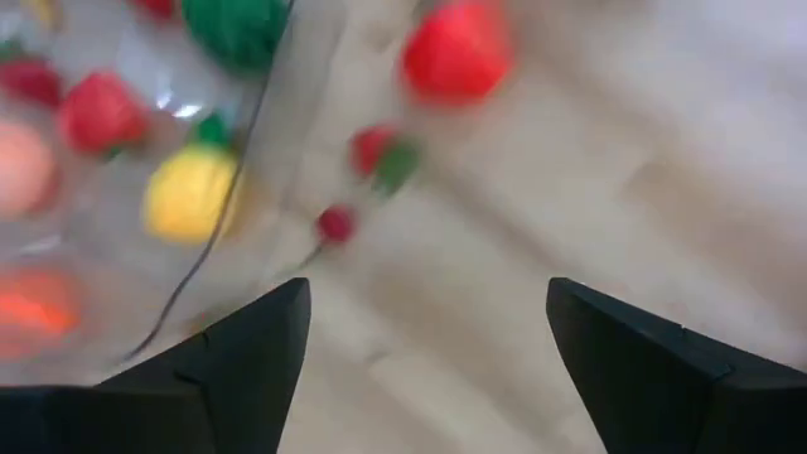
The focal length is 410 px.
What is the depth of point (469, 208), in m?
0.253
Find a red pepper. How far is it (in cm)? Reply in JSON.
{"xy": [29, 77], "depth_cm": 26.3}
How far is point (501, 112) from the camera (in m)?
0.253
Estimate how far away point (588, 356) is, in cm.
8.9
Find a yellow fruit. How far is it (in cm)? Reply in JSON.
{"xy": [189, 184], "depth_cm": 22.2}
